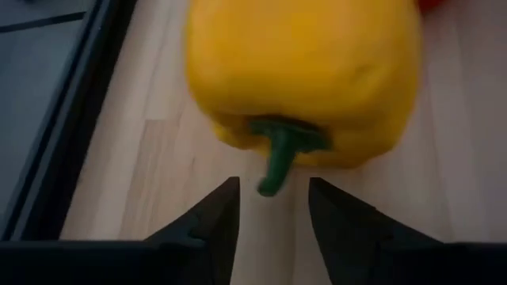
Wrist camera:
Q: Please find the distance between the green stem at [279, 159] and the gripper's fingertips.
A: around 0.027 m
